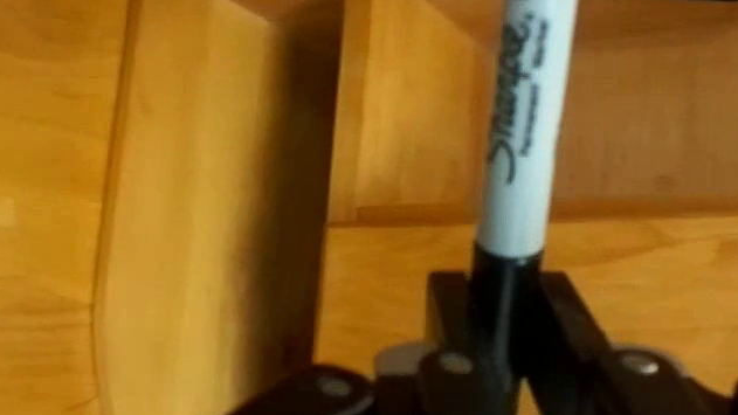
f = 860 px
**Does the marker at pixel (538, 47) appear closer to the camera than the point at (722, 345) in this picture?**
yes

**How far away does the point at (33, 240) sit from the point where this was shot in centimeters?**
40.0 centimetres

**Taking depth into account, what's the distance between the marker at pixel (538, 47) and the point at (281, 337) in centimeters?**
40.4 centimetres

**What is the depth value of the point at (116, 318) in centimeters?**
43.2 centimetres

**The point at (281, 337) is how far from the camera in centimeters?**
52.1 centimetres

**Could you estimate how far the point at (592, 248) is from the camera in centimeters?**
33.0 centimetres

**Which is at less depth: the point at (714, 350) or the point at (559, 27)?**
the point at (559, 27)

